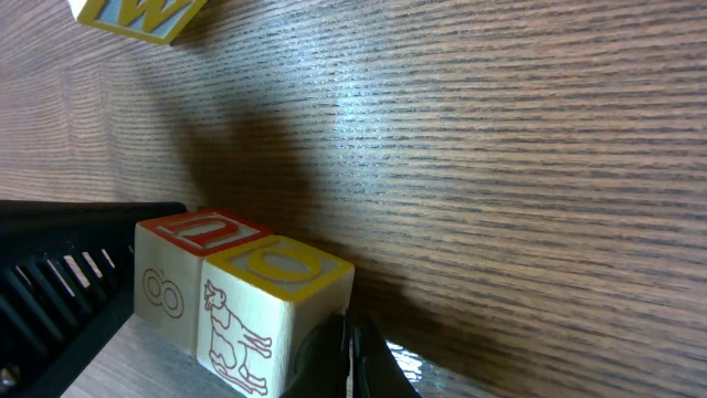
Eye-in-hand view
[request] How much greater is the camera distance to the point at (84,192) than to the point at (677,352)? Measure in millimeters. Answer in a sentence.
[reply] The range offset of the point at (84,192) beyond the point at (677,352) is 111 mm.
[request] Distance between the point at (677,352) and the point at (373,218) please
Measure in millimeters. Answer in a sentence.
[reply] The point at (677,352) and the point at (373,218) sit about 67 mm from each other.
[request] distance the point at (363,190) and the point at (425,81)
Measure in millimeters. Answer in a sentence.
[reply] The estimated distance from the point at (425,81) to the point at (363,190) is 32 mm.
[request] How far would I have to move to get from the point at (84,192) to the point at (133,266) in a straight line? Measure in millimeters. Answer in a sentence.
[reply] The direct distance between the point at (84,192) and the point at (133,266) works out to 91 mm.
[request] What's the depth of the point at (363,190) in this frame? Measure in millimeters. Answer in a sentence.
[reply] The point at (363,190) is at a depth of 97 mm.
[request] What depth does the camera see the point at (84,21) at? Measure in millimeters. Answer in a sentence.
[reply] The range from the camera to the point at (84,21) is 106 mm.
[request] What depth would a depth sensor at the camera report for the point at (425,81)? Measure in millimeters. Answer in a sentence.
[reply] The camera depth at the point at (425,81) is 85 mm.
[request] How much farther than the point at (373,218) is the point at (133,266) from the camera? Measure in millimeters. Answer in a sentence.
[reply] The range offset of the point at (133,266) beyond the point at (373,218) is 20 mm.
